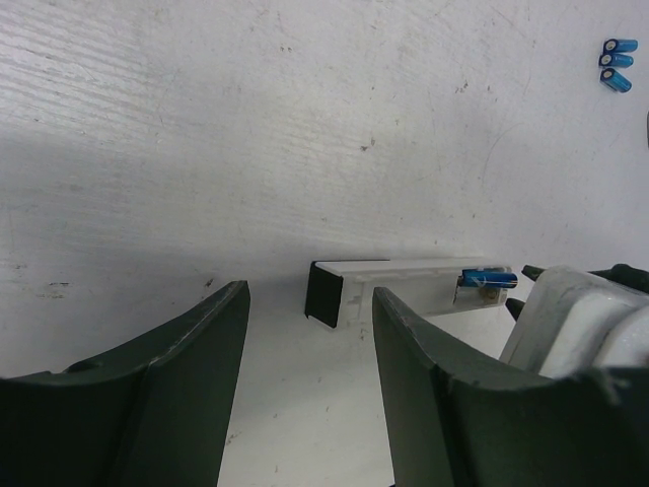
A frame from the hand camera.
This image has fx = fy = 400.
- I need the approach-axis distance from the fingertips to the blue battery at column 611, row 78.
- About 23.6 centimeters.
- If I wanted my jaws lined up with the blue battery at column 611, row 78, how far would I slide sideways?
- Right: 24.0 centimeters.
